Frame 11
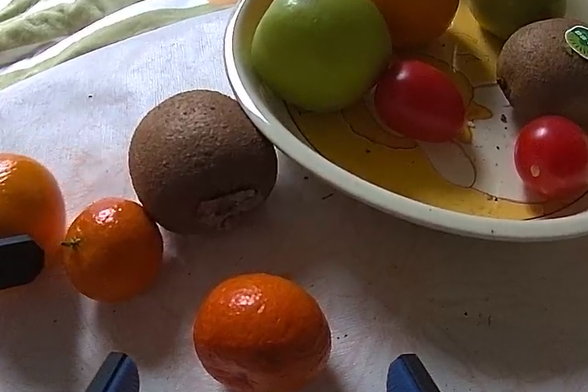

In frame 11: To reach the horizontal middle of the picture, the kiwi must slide right.
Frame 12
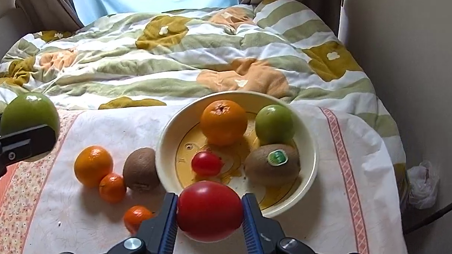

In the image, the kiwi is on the left.
